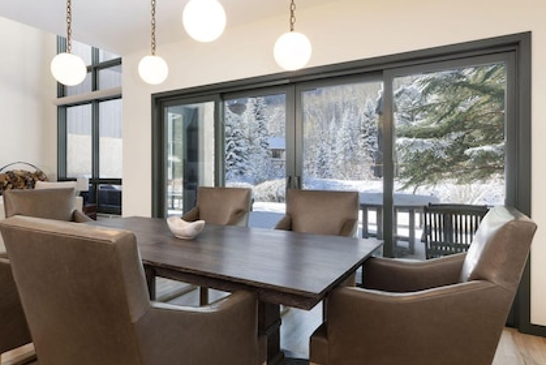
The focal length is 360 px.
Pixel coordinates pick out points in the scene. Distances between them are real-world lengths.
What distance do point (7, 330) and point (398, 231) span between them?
280 cm

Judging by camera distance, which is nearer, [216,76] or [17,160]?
[216,76]

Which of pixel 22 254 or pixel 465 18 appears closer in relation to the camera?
pixel 22 254

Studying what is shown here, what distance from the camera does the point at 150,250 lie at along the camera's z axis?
1.69 m

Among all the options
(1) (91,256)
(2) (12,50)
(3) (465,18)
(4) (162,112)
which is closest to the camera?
(1) (91,256)

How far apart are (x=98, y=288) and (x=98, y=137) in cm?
617

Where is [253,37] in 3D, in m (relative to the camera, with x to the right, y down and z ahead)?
(-0.22, -1.49, 3.68)

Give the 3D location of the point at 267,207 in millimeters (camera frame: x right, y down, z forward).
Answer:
(-76, 275, 3890)

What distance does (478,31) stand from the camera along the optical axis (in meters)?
2.77

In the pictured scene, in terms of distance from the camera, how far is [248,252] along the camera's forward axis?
1718mm

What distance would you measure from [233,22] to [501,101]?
2.48 m

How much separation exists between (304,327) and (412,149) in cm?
170

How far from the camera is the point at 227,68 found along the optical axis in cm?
385

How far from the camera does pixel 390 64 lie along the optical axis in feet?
10.2

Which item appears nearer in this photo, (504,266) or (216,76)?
(504,266)

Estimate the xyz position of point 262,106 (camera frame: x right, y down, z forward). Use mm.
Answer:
(-133, -823, 3886)

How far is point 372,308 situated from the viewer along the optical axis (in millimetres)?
1302

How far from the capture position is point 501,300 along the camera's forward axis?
3.88ft

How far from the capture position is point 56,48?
692 cm

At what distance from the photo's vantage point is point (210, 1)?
5.49 feet

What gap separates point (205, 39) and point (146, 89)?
3037mm

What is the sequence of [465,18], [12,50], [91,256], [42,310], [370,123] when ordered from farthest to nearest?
[12,50], [370,123], [465,18], [42,310], [91,256]

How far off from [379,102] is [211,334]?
273cm
